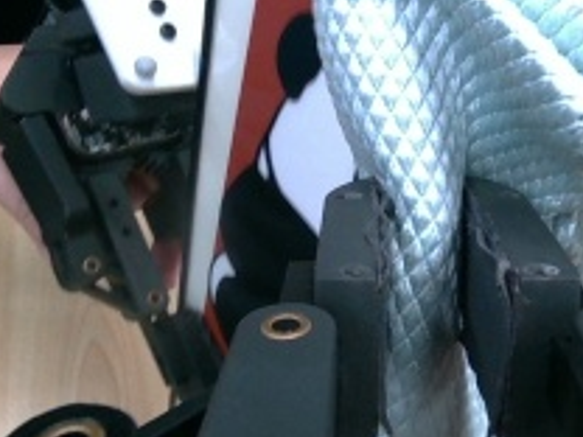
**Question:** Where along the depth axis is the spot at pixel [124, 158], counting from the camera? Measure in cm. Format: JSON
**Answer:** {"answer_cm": 21.4}

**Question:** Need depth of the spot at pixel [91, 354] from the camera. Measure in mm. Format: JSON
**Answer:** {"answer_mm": 381}

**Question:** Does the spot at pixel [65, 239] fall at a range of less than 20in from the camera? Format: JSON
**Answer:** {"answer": true}

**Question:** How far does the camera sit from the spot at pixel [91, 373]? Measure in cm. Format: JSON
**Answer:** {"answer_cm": 37.4}

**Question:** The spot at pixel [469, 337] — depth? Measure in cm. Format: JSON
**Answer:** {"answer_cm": 8.7}

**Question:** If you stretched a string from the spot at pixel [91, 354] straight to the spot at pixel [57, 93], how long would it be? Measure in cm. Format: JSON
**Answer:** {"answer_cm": 21.9}

